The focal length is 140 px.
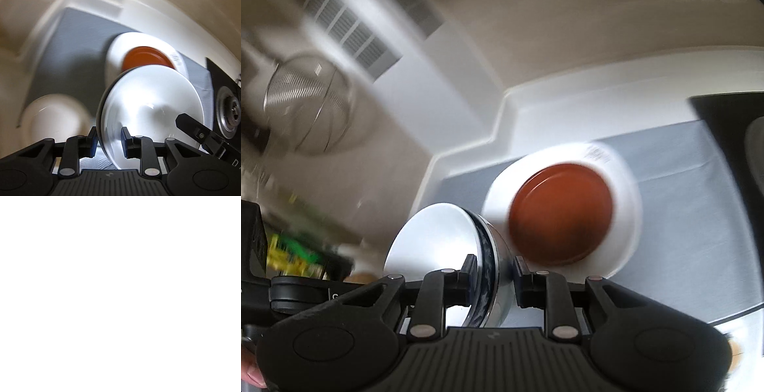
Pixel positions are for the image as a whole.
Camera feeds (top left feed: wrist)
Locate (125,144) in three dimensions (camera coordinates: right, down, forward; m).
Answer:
(0.005, 0.036, 0.109)

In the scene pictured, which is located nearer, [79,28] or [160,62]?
[79,28]

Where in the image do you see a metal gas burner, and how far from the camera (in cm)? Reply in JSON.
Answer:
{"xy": [231, 112], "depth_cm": 42.7}

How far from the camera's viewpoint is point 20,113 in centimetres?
23.7

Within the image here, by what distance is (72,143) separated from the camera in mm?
89

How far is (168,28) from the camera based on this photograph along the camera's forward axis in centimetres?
43.2

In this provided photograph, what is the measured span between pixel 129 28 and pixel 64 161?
1.204ft

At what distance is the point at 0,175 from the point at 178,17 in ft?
1.90

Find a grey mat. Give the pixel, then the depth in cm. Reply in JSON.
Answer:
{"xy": [77, 44], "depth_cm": 29.6}

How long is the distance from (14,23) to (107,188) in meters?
0.39

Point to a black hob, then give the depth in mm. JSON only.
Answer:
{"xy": [228, 85], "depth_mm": 513}

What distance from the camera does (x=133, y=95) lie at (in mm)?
168

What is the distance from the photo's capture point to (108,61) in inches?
11.60

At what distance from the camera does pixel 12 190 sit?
38mm

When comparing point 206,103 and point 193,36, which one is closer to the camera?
point 206,103

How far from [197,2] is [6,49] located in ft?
1.89

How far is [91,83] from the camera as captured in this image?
0.960 ft

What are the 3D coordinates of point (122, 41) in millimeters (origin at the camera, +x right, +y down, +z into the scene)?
(5, -128, 309)

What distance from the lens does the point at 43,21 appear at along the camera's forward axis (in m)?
0.23

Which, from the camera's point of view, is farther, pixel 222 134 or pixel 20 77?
pixel 222 134
